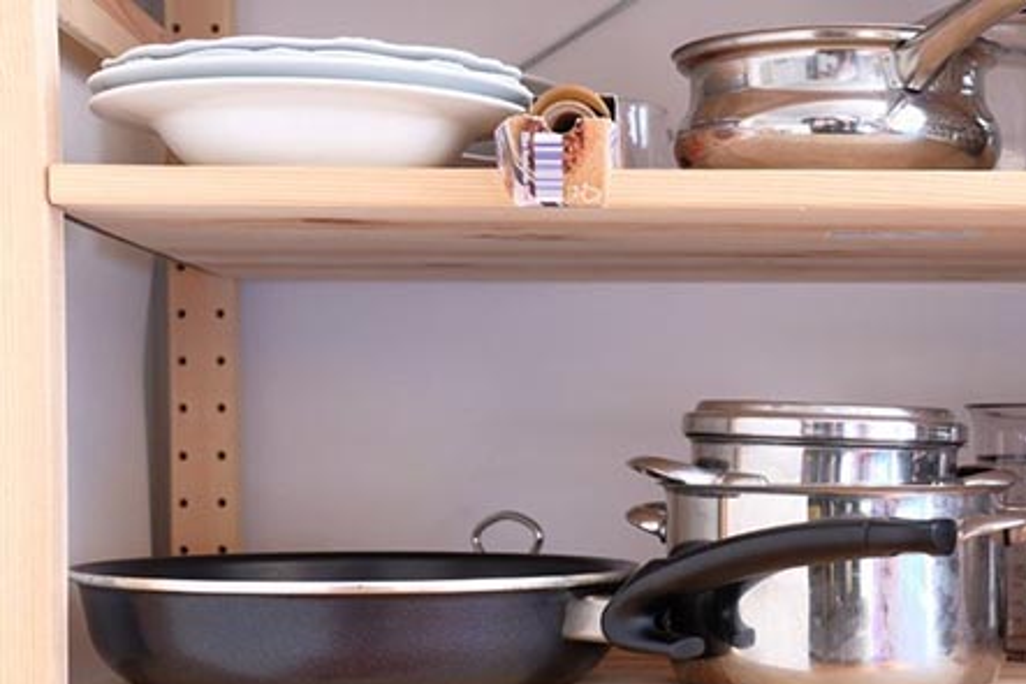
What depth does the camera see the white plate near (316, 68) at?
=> 1.371 meters from the camera.
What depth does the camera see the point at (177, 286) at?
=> 1.725 meters from the camera.
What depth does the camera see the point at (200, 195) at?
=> 1.367 meters from the camera.
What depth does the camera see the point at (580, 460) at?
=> 1.780 meters from the camera.
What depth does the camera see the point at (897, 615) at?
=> 1.403 meters from the camera.
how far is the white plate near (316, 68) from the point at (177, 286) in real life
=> I get 0.391 meters.
